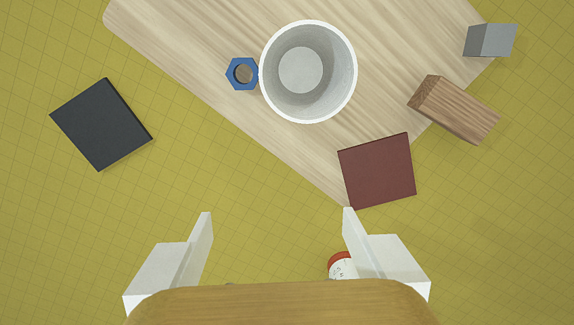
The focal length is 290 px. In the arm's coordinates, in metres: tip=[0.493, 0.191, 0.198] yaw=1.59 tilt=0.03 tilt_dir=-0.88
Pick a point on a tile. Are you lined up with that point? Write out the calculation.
Tile: at (378, 171)
Where the gripper would land: (279, 146)
Gap right in the picture ≈ 0.118 m
Gap up in the picture ≈ -0.033 m
Picture right, in the arm's axes = (cos(yaw), sin(yaw)) = (cos(1.59), sin(1.59)) = (-0.019, 1.000)
Picture up, in the arm's axes = (-sin(yaw), cos(yaw)) = (-1.000, -0.019)
Move = gap right * picture right + gap up * picture up = 0.118 * (-0.019, 1.000) + (-0.033) * (-1.000, -0.019) = (0.031, 0.119) m
New position = tip + move = (0.493, 0.191) + (0.031, 0.119) = (0.524, 0.310) m
Distance to move = sqrt(0.031^2 + 0.119^2) = 0.123 m
Lined up (within 0.02 m)? 0.123 >= 0.02, so no
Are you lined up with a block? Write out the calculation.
Block: at (453, 109)
Where the gripper would land: (279, 146)
Gap right in the picture ≈ 0.181 m
Gap up in the picture ≈ 0.046 m
Picture right, in the arm's axes = (cos(yaw), sin(yaw)) = (cos(1.59), sin(1.59)) = (-0.019, 1.000)
Picture up, in the arm's axes = (-sin(yaw), cos(yaw)) = (-1.000, -0.019)
Move = gap right * picture right + gap up * picture up = 0.181 * (-0.019, 1.000) + 0.046 * (-1.000, -0.019) = (-0.049, 0.180) m
New position = tip + move = (0.493, 0.191) + (-0.049, 0.180) = (0.444, 0.371) m
Distance to move = sqrt((-0.049)^2 + 0.180^2) = 0.187 m
Lined up (within 0.02 m)? 0.187 >= 0.02, so no
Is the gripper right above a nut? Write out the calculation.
Nut: at (233, 76)
Where the gripper would land: (279, 146)
Gap right in the picture ≈ -0.045 m
Gap up in the picture ≈ 0.081 m
Picture right, in the arm's axes = (cos(yaw), sin(yaw)) = (cos(1.59), sin(1.59)) = (-0.019, 1.000)
Picture up, in the arm's axes = (-sin(yaw), cos(yaw)) = (-1.000, -0.019)
Move = gap right * picture right + gap up * picture up = -0.045 * (-0.019, 1.000) + 0.081 * (-1.000, -0.019) = (-0.080, -0.047) m
New position = tip + move = (0.493, 0.191) + (-0.080, -0.047) = (0.413, 0.144) m
Distance to move = sqrt((-0.080)^2 + (-0.047)^2) = 0.093 m
Lined up (within 0.02 m)? 0.093 >= 0.02, so no
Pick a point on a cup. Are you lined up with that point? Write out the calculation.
Cup: at (308, 71)
Where the gripper would land: (279, 146)
Gap right in the picture ≈ 0.033 m
Gap up in the picture ≈ 0.083 m
Picture right, in the arm's axes = (cos(yaw), sin(yaw)) = (cos(1.59), sin(1.59)) = (-0.019, 1.000)
Picture up, in the arm's axes = (-sin(yaw), cos(yaw)) = (-1.000, -0.019)
Move = gap right * picture right + gap up * picture up = 0.033 * (-0.019, 1.000) + 0.083 * (-1.000, -0.019) = (-0.084, 0.031) m
New position = tip + move = (0.493, 0.191) + (-0.084, 0.031) = (0.409, 0.222) m
Distance to move = sqrt((-0.084)^2 + 0.031^2) = 0.090 m
Lined up (within 0.02 m)? 0.090 >= 0.02, so no
